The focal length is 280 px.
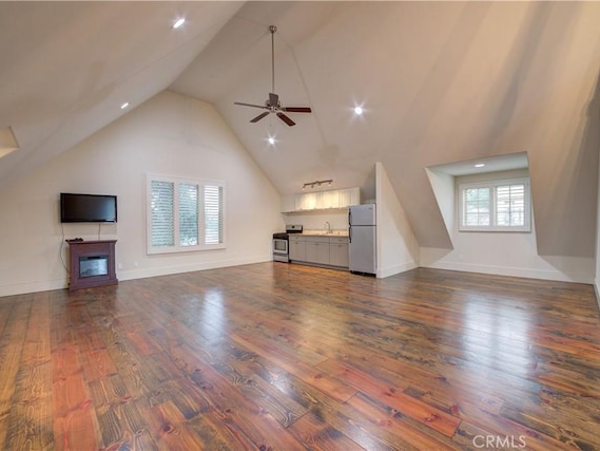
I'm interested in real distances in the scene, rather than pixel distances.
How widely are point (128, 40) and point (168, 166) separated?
4.68 m

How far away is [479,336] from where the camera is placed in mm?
2956

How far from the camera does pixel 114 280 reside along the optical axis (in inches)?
232

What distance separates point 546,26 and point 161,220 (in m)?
7.52

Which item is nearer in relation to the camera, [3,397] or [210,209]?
[3,397]

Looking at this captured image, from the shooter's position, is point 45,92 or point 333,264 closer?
point 45,92

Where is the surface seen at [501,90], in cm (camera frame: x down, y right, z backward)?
(-192, 288, -393)

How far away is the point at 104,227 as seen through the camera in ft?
19.9

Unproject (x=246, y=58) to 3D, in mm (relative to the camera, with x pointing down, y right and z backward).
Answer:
(-3149, -1006, -5411)

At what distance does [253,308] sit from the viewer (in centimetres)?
409

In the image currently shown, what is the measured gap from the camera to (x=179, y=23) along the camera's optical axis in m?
3.02

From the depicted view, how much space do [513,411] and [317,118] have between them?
562 centimetres

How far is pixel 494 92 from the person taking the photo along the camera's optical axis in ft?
13.1

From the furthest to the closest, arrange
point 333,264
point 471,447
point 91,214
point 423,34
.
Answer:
1. point 333,264
2. point 91,214
3. point 423,34
4. point 471,447

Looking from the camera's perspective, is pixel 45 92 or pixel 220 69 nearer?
pixel 45 92

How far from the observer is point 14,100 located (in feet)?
7.31

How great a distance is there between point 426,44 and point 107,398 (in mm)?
5301

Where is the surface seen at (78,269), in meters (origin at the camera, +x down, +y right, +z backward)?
(0.83, -4.13, -5.48)

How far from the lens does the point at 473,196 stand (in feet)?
21.8

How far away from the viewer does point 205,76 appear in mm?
6148

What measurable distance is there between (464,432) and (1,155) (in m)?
4.97

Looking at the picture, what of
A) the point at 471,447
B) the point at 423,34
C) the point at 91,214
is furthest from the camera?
the point at 91,214

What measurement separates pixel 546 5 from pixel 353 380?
14.6 feet
